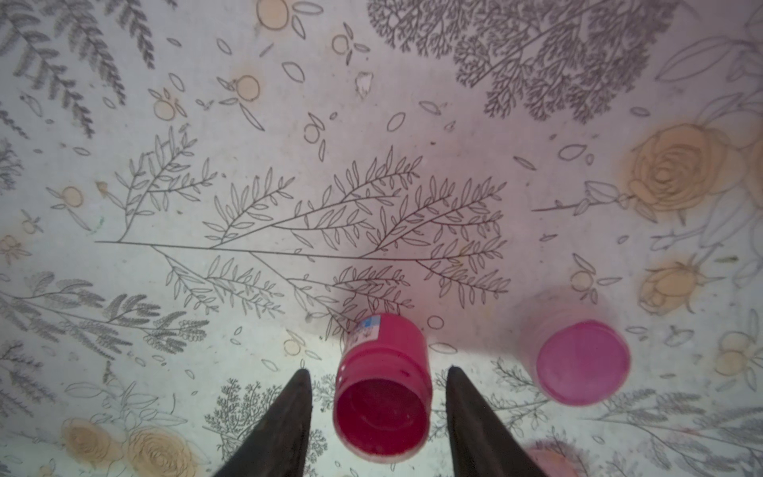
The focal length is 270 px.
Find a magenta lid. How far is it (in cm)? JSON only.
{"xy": [584, 356], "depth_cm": 9.3}
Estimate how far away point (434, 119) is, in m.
0.092
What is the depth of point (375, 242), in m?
0.102
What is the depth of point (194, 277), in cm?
10.5
